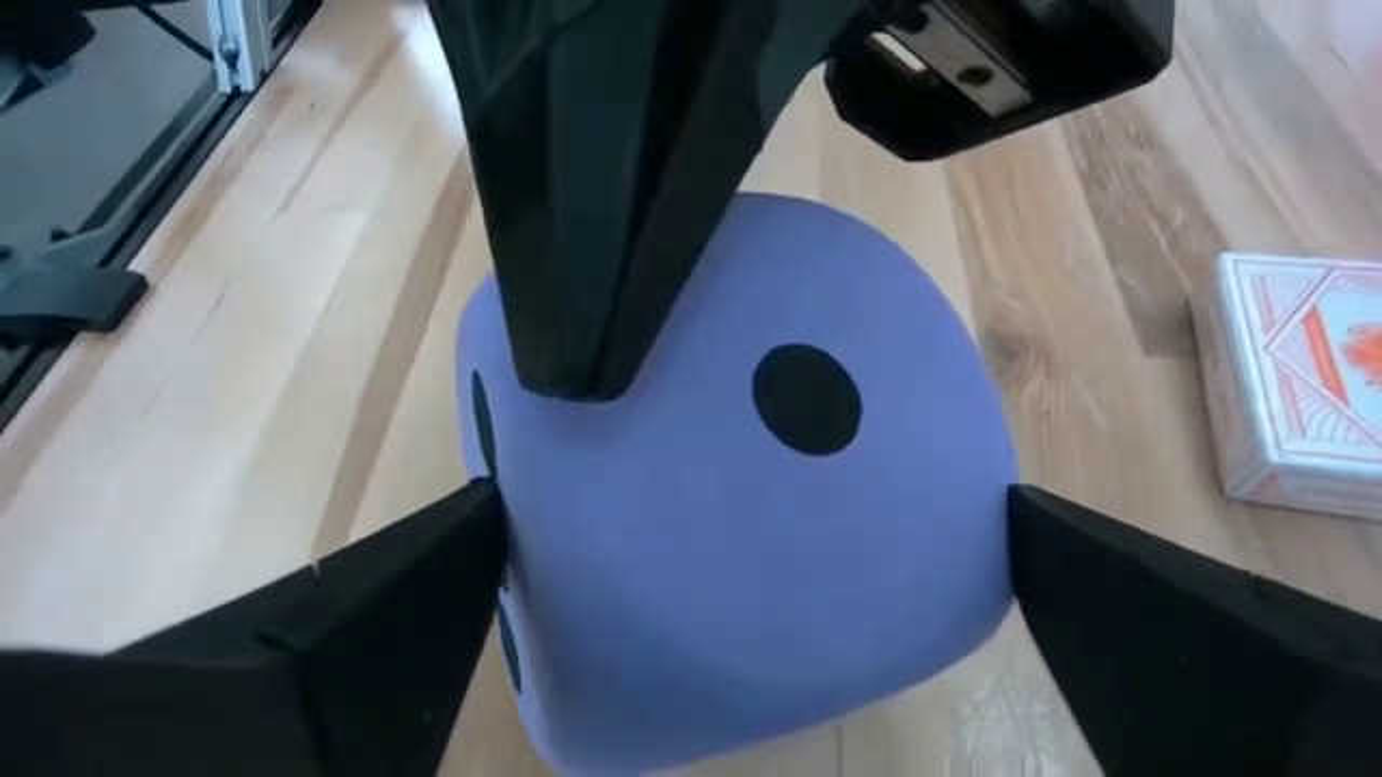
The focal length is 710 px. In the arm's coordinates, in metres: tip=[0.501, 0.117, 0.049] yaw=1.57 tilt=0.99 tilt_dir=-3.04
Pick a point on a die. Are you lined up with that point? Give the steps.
Die: pixel (754, 497)
Where the gripper would land if lowered vertically: (759, 510)
Gap right in the image ≈ 0.000 m
Gap up in the image ≈ -0.006 m
Image right, in the arm's axes = (cos(yaw), sin(yaw)) = (cos(1.57), sin(1.57)) = (0.001, 1.000)
Image up, in the arm's axes = (-sin(yaw), cos(yaw)) = (-1.000, 0.001)
Move = gap right × image right + gap up × image up = 0.000 × (0.001, 1.000) + (-0.006) × (-1.000, 0.001) = (0.006, 0.000) m
New position = tip + move = (0.501, 0.117) + (0.006, 0.000) = (0.507, 0.117) m
Length of the move = √(0.006² + 0.000²) = 0.006 m
Lined up (within 0.02 m)? 0.006 < 0.02, so yes
